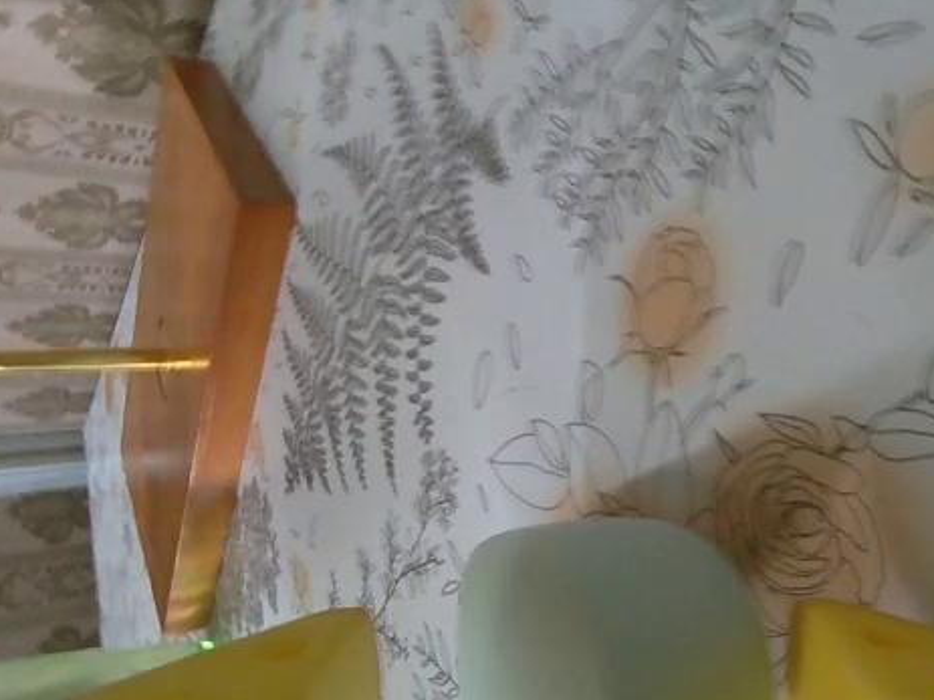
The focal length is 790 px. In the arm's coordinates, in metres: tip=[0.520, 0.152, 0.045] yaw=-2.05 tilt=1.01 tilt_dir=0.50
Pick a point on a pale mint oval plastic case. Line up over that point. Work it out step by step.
Pale mint oval plastic case: at (612, 670)
Going straight down, the gripper lands at: (586, 646)
Error right in the picture ≈ 0.004 m
Error up in the picture ≈ -0.001 m
Picture right, in the arm's axes = (cos(yaw), sin(yaw)) = (cos(-2.05), sin(-2.05)) = (-0.461, -0.887)
Picture up, in the arm's axes = (-sin(yaw), cos(yaw)) = (0.887, -0.461)
Move = error right · picture right + error up · picture up = 0.004 · (-0.461, -0.887) + (-0.001) · (0.887, -0.461) = (-0.003, -0.003) m
New position = tip + move = (0.520, 0.152) + (-0.003, -0.003) = (0.517, 0.149) m
Distance to move = √((-0.003)² + (-0.003)²) = 0.004 m
Already lined up (within 0.02 m)? 0.004 < 0.02, so yes
